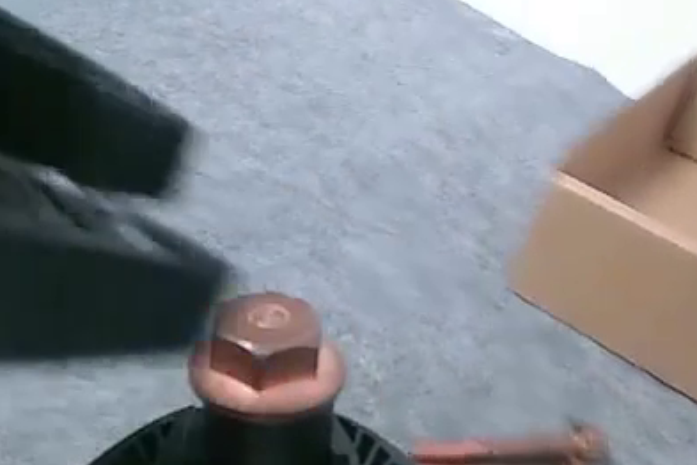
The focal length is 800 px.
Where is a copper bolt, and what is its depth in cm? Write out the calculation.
Location: (584, 444)
Opposite edges: (417, 444), (607, 441)
Apparent size = √((607 - 417)² + (444 - 441)²) = 190 px
Actual size ≈ 7.2 cm
Distance from the camera = focal length × actual size / apparent size = 800 × 7.2 / 190 = 30.3 cm
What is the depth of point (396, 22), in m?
0.566
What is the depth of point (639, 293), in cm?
32.9
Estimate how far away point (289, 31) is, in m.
0.540
